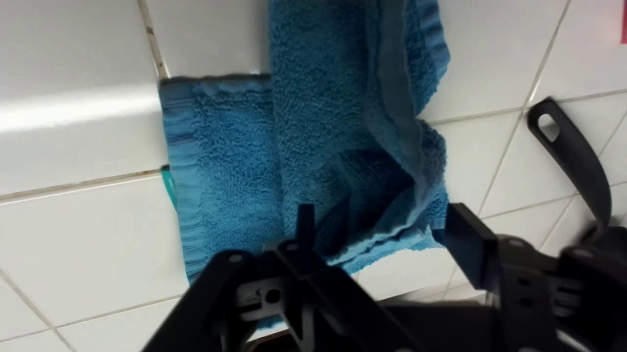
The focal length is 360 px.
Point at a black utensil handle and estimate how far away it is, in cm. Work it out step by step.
Position in the image: (575, 159)
Endpoints: (563, 170), (593, 149)
Apparent span = √((593 - 563)² + (170 - 149)²) = 37 px
Physical span ≈ 2.6 cm
Distance from the camera = focal length · physical span / apparent span = 360 · 2.6 / 37 = 25.3 cm
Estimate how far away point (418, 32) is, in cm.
16.3
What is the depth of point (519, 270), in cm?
10.1
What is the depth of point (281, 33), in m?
0.154
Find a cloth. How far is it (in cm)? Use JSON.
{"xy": [228, 170], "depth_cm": 19.5}
